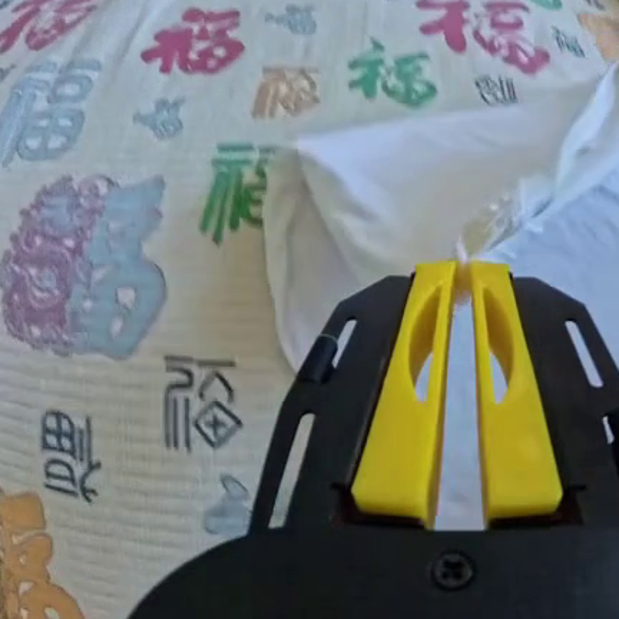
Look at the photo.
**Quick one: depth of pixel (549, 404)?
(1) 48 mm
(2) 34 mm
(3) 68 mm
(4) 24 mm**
(3) 68 mm

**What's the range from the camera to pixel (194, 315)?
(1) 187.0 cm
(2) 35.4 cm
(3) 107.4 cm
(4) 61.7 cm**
(2) 35.4 cm

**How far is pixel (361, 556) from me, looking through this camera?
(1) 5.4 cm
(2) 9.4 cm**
(1) 5.4 cm

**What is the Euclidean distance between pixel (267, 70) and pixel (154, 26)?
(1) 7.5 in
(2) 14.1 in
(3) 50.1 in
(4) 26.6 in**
(1) 7.5 in

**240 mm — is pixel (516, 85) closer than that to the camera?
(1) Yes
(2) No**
(2) No

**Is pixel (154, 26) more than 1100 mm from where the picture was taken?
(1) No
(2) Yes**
(1) No

